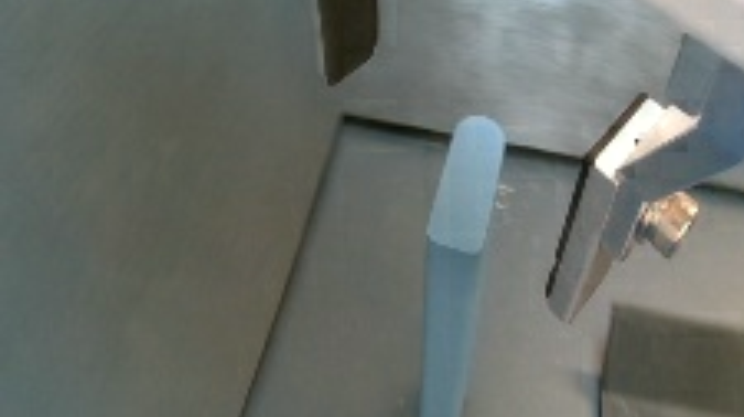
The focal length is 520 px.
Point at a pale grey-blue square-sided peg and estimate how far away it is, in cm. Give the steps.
Location: (457, 236)
Edge pixels: (428, 291), (477, 298)
Span in the image = √((477 − 428)² + (298 − 291)²) = 49 px
Real span ≈ 1.8 cm
Distance from the camera = focal length × real span ÷ span in the image = 520 × 1.8 ÷ 49 = 19.1 cm
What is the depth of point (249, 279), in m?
0.321
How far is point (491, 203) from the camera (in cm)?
18.3
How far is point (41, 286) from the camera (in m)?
0.235
